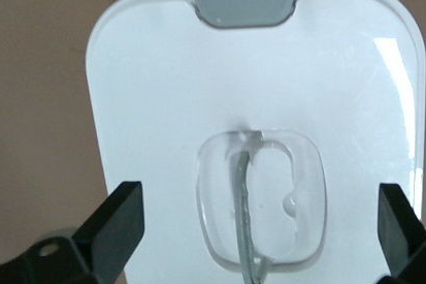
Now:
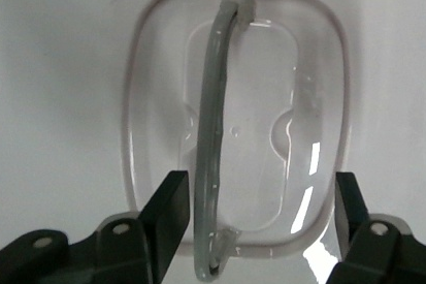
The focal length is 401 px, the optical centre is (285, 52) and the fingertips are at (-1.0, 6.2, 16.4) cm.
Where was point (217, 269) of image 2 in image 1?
out of view
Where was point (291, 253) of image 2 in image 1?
[305, 268]
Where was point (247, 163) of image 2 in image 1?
[271, 222]
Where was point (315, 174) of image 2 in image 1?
[313, 223]
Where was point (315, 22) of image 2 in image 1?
[300, 140]
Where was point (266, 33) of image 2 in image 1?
[271, 150]
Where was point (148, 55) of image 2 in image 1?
[205, 173]
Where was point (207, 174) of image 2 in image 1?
[242, 229]
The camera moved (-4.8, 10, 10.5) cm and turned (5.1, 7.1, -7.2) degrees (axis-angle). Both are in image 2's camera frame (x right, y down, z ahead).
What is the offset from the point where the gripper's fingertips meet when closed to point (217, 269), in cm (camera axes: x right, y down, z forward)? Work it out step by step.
Match in image 1: out of view, so can't triangulate
Depth ~ 16.8 cm
Right of the camera = (x - centre x) * depth / focal length = (217 - 285) * 16.8 / 401 = -2.8 cm
Down from the camera = (y - centre y) * depth / focal length = (269 - 52) * 16.8 / 401 = 9.1 cm
From the fingertips = (right, down, depth) - fingertips = (-2.8, 9.1, 16.8) - (-1.0, 6.2, 16.4) = (-1.8, 2.9, 0.4) cm
If I closed now, would that point be between the fingertips? no
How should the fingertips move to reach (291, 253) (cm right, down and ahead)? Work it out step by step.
Match in image 1: (305, 268)
Lens distortion: small
Without the rotation = (305, 268) rotated by (-5.1, -7.1, 7.2) degrees = (224, 316)
Parallax in x = 224 - 291 = -67 px
Pixels from centre = 224 - 285 = -61 px
Depth = (focal length * move right - pixels from centre * move ahead) / parallax = (401 * (-4.8) - (-61) * 10.5) / (-67) = (-1924.8 - (-640.5)) / (-67) = -1284.3 / (-67) = 19.2 cm
Right of the camera = (x - centre x) * depth / focal length = (291 - 285) * 19.2 / 401 = 0.3 cm
Down from the camera = (y - centre y) * depth / focal length = (253 - 52) * 19.2 / 401 = 9.6 cm
From the fingertips = (right, down, depth) - fingertips = (0.3, 9.6, 19.2) - (-1.0, 6.2, 16.4) = (1.3, 3.4, 2.8) cm
If I closed now, would that point be between the fingertips? no
